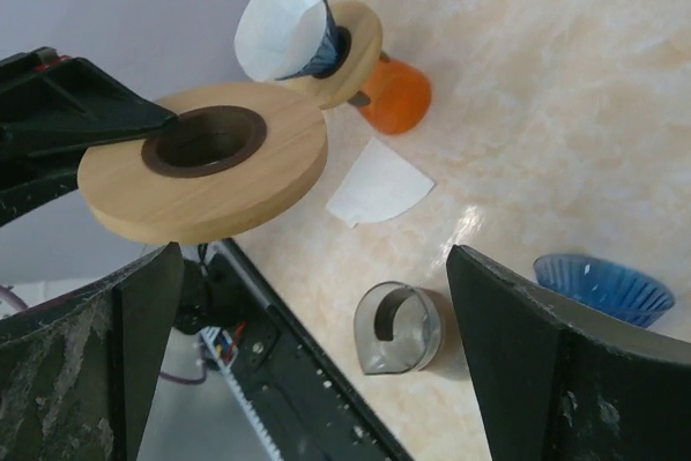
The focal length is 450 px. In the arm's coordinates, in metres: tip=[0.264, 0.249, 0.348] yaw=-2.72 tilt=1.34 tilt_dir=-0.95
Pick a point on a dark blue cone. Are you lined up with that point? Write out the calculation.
Dark blue cone: at (325, 43)
Where the gripper would land if it went straight down: (567, 330)
Error right in the picture: about -0.114 m
Error up in the picture: about 0.245 m
Picture right, in the arm's axes = (cos(yaw), sin(yaw)) = (cos(-2.72), sin(-2.72)) = (-0.912, -0.409)
Picture up, in the arm's axes = (-sin(yaw), cos(yaw)) = (0.409, -0.912)
Move = error right * picture right + error up * picture up = -0.114 * (-0.912, -0.409) + 0.245 * (0.409, -0.912) = (0.204, -0.177) m
Goal = tip + move = (0.264, 0.249) + (0.204, -0.177) = (0.468, 0.072) m
Length of the move = sqrt(0.204^2 + (-0.177)^2) = 0.270 m
Lined up (within 0.02 m)? 0.270 >= 0.02, so no
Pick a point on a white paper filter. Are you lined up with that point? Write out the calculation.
White paper filter: at (281, 20)
Where the gripper would land if it went straight down: (567, 330)
Error right in the picture: about -0.156 m
Error up in the picture: about 0.286 m
Picture right, in the arm's axes = (cos(yaw), sin(yaw)) = (cos(-2.72), sin(-2.72)) = (-0.912, -0.409)
Picture up, in the arm's axes = (-sin(yaw), cos(yaw)) = (0.409, -0.912)
Move = error right * picture right + error up * picture up = -0.156 * (-0.912, -0.409) + 0.286 * (0.409, -0.912) = (0.259, -0.197) m
Goal = tip + move = (0.264, 0.249) + (0.259, -0.197) = (0.523, 0.052) m
Length of the move = sqrt(0.259^2 + (-0.197)^2) = 0.325 m
Lined up (within 0.02 m)? 0.325 >= 0.02, so no
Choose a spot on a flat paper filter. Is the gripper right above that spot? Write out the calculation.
Flat paper filter: at (379, 181)
Where the gripper would land if it went straight down: (567, 330)
Error right in the picture: about -0.180 m
Error up in the picture: about 0.189 m
Picture right, in the arm's axes = (cos(yaw), sin(yaw)) = (cos(-2.72), sin(-2.72)) = (-0.912, -0.409)
Picture up, in the arm's axes = (-sin(yaw), cos(yaw)) = (0.409, -0.912)
Move = error right * picture right + error up * picture up = -0.180 * (-0.912, -0.409) + 0.189 * (0.409, -0.912) = (0.241, -0.099) m
Goal = tip + move = (0.264, 0.249) + (0.241, -0.099) = (0.505, 0.150) m
Length of the move = sqrt(0.241^2 + (-0.099)^2) = 0.261 m
Lined up (within 0.02 m)? 0.261 >= 0.02, so no
